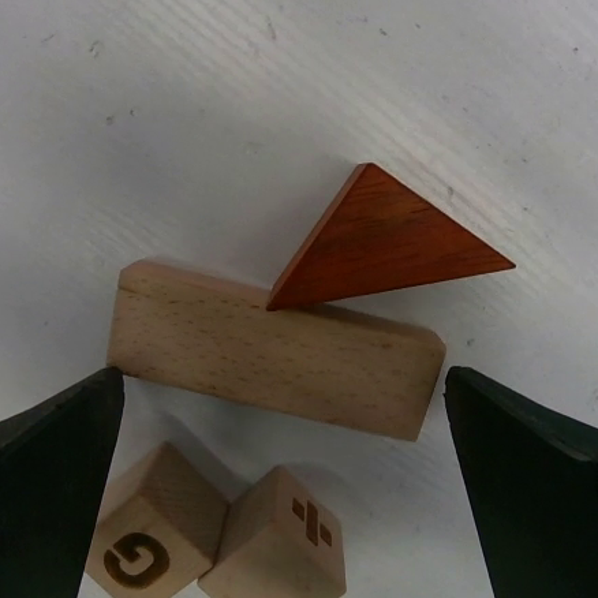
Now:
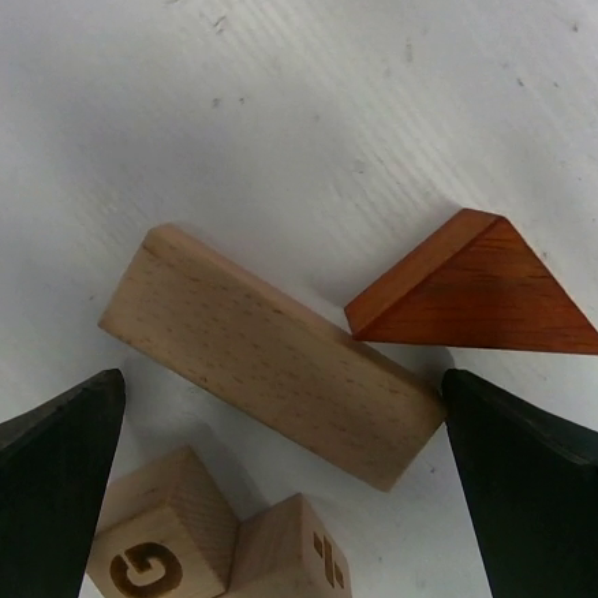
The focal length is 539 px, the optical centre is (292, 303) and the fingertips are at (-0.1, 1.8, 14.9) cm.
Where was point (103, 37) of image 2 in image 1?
out of view
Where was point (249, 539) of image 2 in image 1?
[235, 517]
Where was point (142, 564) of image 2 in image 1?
[132, 554]
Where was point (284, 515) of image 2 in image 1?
[264, 488]
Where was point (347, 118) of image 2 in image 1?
[230, 105]
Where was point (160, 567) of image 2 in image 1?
[148, 554]
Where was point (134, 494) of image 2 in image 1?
[122, 488]
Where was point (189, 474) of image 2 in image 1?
[165, 465]
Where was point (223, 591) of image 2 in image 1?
[211, 566]
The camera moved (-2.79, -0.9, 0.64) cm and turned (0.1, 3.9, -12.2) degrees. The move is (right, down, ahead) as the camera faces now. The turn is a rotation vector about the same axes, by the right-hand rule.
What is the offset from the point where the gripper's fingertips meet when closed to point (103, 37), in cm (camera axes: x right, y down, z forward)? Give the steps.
Match in image 1: out of view, so can't triangulate
Depth ≈ 13.0 cm
Right of the camera = (x - centre x) × depth / focal length = (103 - 292) × 13.0 / 539 = -4.6 cm
Down from the camera = (y - centre y) × depth / focal length = (37 - 303) × 13.0 / 539 = -6.4 cm
From the fingertips = (right, down, depth) - fingertips = (-4.6, -6.4, 13.0) - (-0.1, 1.8, 14.9) = (-4.5, -8.2, -1.9) cm
Is that point where the fingertips would close? no
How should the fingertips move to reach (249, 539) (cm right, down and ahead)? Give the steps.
Match in image 1: (235, 517)
Lens distortion: small
With the camera's turn undone = (235, 517) rotated by (-0.1, -3.9, 12.2) degrees = (153, 500)
Shift in x = 153 - 249 = -96 px
Pixels from centre = 153 - 292 = -139 px
Depth = (focal length × move right - pixels from centre × move ahead) / shift = (539 × (-2.79) - (-139) × 0.64) / (-96) = (-1503.81 - (-88.96)) / (-96) = -1414.85 / (-96) = 14.7 cm
Right of the camera = (x - centre x) × depth / focal length = (249 - 292) × 14.7 / 539 = -1.2 cm
Down from the camera = (y - centre y) × depth / focal length = (539 - 303) × 14.7 / 539 = 6.4 cm
From the fingertips = (right, down, depth) - fingertips = (-1.2, 6.4, 14.7) - (-0.1, 1.8, 14.9) = (-1.1, 4.6, -0.2) cm
Is that point where the fingertips would close? no
